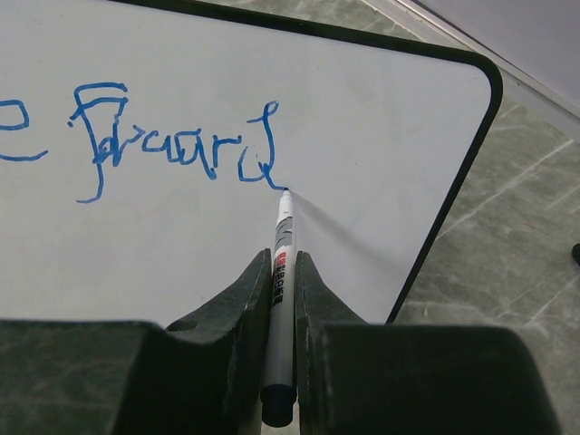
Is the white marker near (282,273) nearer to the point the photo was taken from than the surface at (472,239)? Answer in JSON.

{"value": true}

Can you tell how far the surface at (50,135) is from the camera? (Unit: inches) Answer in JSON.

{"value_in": 7.9}

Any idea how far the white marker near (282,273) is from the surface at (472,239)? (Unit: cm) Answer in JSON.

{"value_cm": 30.4}

